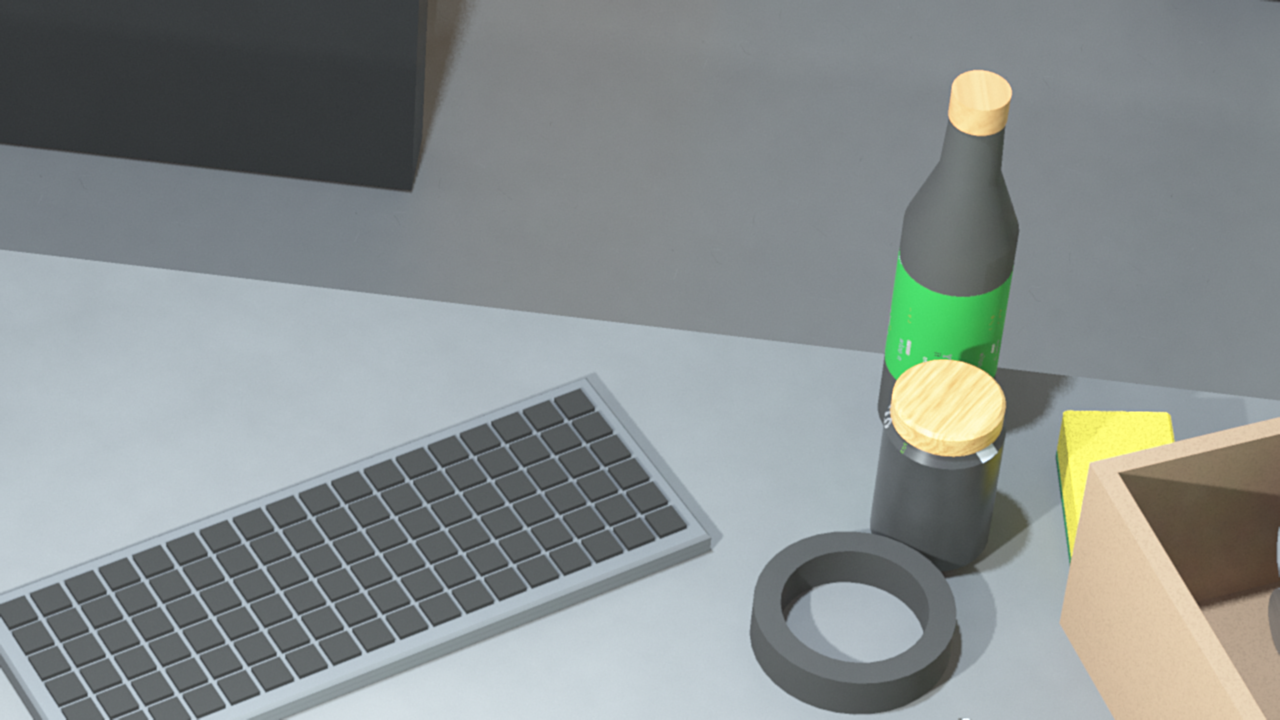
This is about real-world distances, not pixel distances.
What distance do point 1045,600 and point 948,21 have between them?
1319 millimetres

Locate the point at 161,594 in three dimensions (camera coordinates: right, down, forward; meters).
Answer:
(-0.242, 0.118, 2.417)

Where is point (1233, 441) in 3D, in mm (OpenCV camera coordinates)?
(297, 41, 2396)

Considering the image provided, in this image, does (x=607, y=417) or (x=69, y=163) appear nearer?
(x=607, y=417)

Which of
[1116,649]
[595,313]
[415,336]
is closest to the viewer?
[1116,649]

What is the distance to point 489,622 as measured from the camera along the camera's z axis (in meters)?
2.423

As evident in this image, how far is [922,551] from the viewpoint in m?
2.466

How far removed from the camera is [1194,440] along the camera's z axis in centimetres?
239.5

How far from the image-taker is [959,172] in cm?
242.5

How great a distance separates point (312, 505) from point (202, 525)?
0.189 feet

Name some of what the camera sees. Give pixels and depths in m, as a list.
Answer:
- bottle (956, 244): 2.444 m
- jar (940, 462): 2.422 m

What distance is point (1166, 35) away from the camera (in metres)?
3.740

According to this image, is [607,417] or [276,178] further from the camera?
[276,178]

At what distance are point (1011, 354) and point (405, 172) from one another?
46.8 centimetres

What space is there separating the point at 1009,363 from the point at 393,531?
1092 mm

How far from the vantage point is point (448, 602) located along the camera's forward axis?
7.957 feet

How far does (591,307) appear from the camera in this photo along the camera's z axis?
3486mm

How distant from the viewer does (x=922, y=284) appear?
97.14 inches
